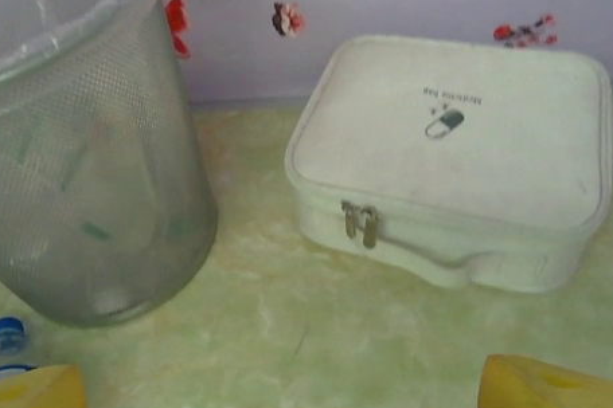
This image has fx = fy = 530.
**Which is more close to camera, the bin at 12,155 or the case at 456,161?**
The bin.

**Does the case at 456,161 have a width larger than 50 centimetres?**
No.

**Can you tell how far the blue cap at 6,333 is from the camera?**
Approximately 46.0 centimetres.

